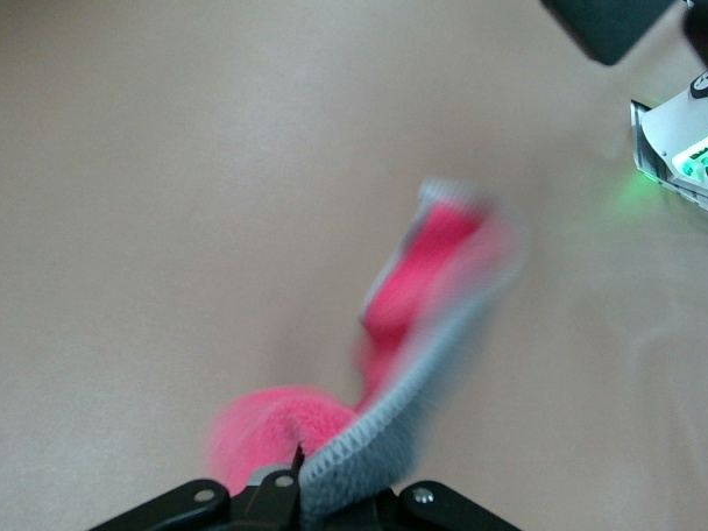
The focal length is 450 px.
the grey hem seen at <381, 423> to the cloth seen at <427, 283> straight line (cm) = 15
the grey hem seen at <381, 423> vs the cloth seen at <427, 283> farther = cloth
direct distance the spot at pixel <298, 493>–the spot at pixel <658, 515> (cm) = 52
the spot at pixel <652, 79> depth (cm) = 92
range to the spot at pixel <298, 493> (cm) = 11
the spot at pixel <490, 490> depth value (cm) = 41
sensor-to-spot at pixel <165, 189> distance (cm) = 43
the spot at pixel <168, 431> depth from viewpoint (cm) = 34
